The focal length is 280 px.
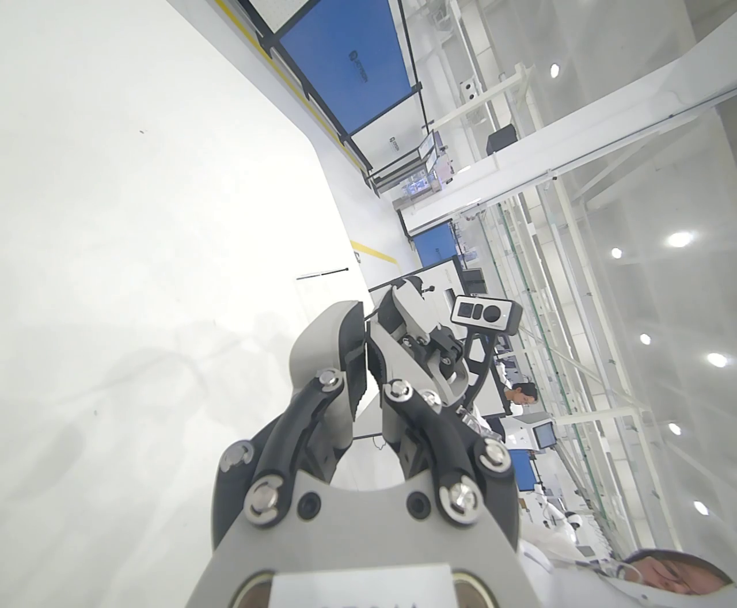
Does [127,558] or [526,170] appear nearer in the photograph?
[127,558]

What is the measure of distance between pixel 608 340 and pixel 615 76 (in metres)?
3.326

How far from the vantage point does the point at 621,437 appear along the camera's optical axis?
3.892 meters

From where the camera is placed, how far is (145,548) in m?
0.142

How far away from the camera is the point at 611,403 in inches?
156.34

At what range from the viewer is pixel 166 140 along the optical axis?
0.237 m

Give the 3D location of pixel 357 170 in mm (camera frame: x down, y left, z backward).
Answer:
(-1757, 97, -2999)

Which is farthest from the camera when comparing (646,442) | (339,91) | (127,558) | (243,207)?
(646,442)

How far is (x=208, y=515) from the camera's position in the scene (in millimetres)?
176

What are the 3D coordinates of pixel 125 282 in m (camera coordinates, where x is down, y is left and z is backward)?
(-0.026, 0.165, -0.175)

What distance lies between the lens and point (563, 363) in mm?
4502

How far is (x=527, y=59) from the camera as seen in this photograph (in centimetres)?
371.6

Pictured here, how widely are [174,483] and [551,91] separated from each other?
212.69 inches

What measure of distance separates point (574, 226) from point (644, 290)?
1.310 m

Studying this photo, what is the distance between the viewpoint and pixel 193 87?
288mm

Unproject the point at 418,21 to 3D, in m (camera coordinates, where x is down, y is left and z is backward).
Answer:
(-4.936, -0.869, -4.170)

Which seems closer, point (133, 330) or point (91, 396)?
point (91, 396)

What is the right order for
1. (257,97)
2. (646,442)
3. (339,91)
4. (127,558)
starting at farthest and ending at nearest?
(646,442)
(339,91)
(257,97)
(127,558)

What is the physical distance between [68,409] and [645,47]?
4.327m

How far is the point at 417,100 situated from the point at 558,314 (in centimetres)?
395.3

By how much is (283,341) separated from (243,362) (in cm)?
6.3

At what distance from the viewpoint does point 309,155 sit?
53.0cm

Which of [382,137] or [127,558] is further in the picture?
[382,137]
